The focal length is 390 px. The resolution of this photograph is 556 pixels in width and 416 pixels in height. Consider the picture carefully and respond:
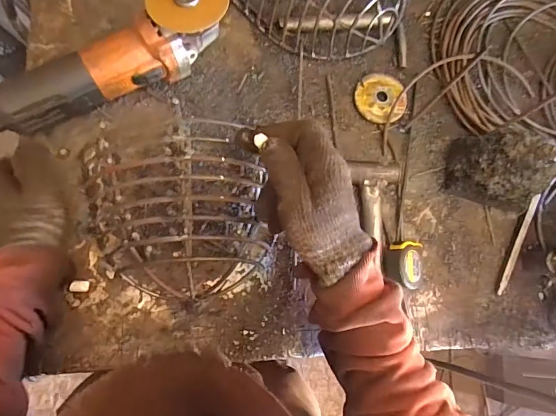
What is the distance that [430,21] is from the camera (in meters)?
0.560

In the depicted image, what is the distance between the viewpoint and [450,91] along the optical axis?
54.3cm

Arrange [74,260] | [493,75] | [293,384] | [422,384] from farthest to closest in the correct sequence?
[493,75], [293,384], [74,260], [422,384]

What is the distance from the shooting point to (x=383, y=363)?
13.17 inches

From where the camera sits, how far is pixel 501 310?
508 millimetres

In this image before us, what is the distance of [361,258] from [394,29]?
14.89 inches

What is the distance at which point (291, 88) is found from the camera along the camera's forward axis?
1.732ft

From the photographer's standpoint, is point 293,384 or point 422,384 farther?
point 293,384

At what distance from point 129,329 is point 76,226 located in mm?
135

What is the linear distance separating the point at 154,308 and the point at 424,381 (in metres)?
0.299

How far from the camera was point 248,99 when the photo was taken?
0.519 meters

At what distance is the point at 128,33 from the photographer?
43.5 cm

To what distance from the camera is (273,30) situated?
1.721 ft

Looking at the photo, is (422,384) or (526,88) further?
(526,88)

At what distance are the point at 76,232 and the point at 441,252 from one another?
46.0 cm

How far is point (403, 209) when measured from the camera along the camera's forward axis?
1.714ft

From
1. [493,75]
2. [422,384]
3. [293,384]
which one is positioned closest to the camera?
[422,384]

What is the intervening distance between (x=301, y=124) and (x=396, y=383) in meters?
0.235

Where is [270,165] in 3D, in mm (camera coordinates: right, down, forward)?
(-6, -37, 337)

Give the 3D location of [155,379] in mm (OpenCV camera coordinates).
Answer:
(-78, 109, 246)

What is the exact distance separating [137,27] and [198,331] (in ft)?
1.166

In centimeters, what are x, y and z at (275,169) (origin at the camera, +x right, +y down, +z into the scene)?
(-0.2, -3.4, 33.6)

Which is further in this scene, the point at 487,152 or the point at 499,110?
the point at 499,110
